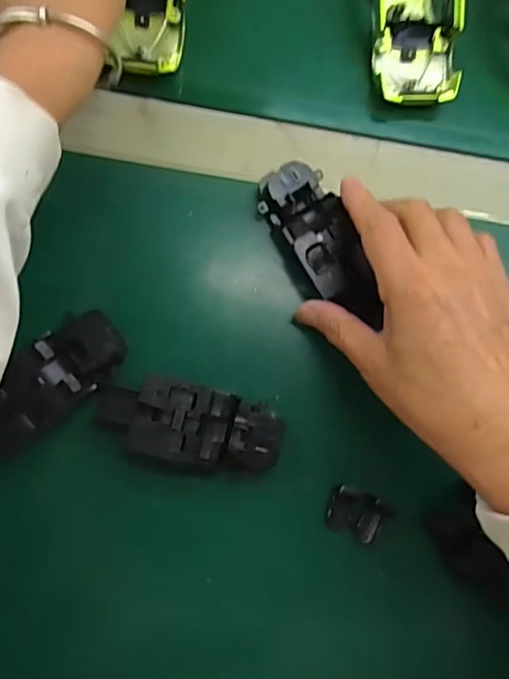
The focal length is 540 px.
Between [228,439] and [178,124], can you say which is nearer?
[228,439]

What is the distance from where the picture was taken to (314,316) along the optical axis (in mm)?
308

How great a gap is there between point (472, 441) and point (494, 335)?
5.2 cm

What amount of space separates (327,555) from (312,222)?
0.215 meters

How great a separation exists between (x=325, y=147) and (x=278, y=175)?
46 millimetres

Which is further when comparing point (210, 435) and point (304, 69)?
point (304, 69)

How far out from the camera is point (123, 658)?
0.343 m

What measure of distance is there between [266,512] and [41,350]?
0.186 metres

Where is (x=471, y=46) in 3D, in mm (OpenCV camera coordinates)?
(147, -199, 369)

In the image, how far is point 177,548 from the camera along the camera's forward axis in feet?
1.213

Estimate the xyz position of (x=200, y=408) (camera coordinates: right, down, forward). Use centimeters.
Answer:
(-2.9, 3.7, 29.3)

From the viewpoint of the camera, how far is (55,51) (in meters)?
0.251

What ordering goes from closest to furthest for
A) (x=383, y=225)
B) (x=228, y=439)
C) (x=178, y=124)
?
(x=383, y=225)
(x=228, y=439)
(x=178, y=124)

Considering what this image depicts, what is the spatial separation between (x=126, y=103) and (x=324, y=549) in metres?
0.309

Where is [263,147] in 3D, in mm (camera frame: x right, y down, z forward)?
(6, -121, 342)

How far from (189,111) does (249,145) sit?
0.140ft

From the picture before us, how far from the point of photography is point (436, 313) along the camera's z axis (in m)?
0.248

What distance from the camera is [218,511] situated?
0.376 meters

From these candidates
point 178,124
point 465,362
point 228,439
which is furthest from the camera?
point 178,124

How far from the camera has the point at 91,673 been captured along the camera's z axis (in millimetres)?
334

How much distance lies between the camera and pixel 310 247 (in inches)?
12.16

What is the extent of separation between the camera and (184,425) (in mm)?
293
